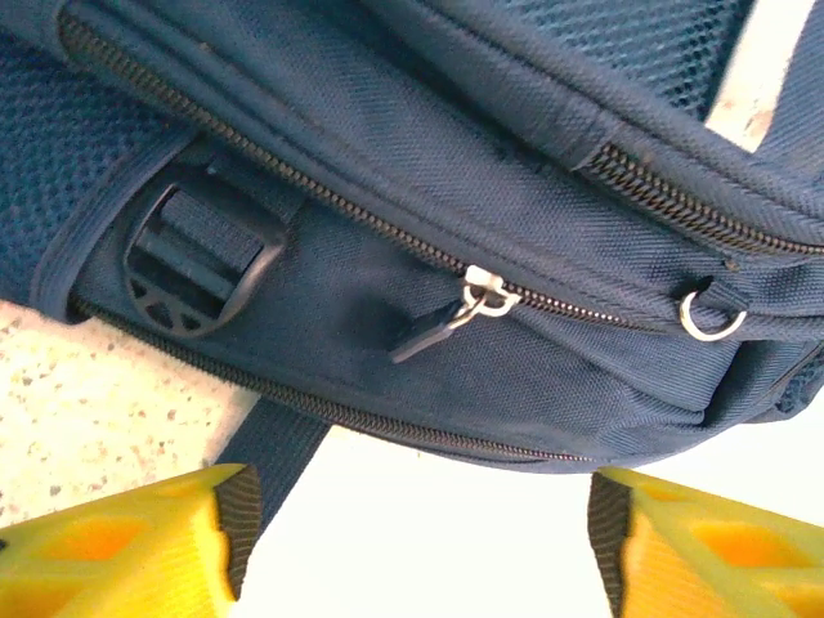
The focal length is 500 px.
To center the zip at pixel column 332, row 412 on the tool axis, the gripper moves 0.03 m to the left and 0.02 m down.
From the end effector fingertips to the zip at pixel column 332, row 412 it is 0.06 m.
